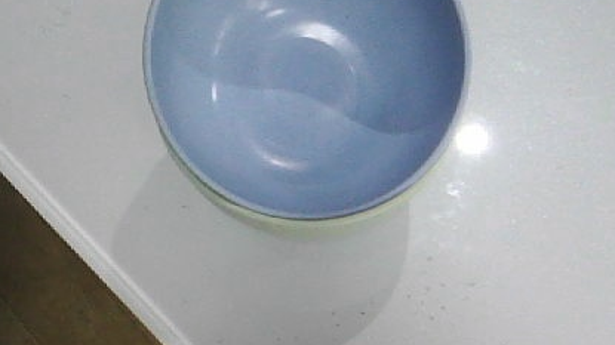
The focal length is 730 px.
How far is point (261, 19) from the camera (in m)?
0.346
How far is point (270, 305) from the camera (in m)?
0.345
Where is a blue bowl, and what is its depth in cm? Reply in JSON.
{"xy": [304, 52], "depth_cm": 35.7}
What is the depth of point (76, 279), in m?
1.114
